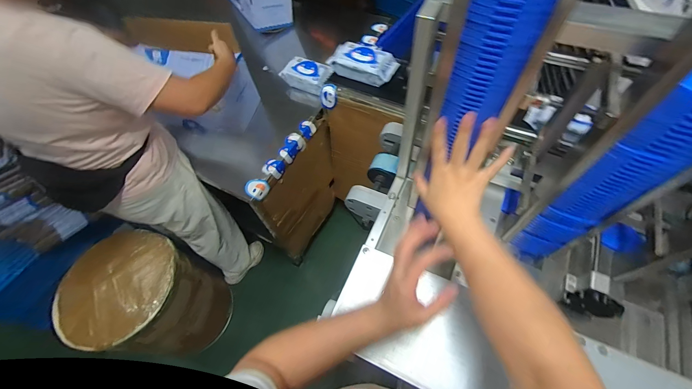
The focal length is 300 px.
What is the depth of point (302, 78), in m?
1.135
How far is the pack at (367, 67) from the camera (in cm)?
102.3
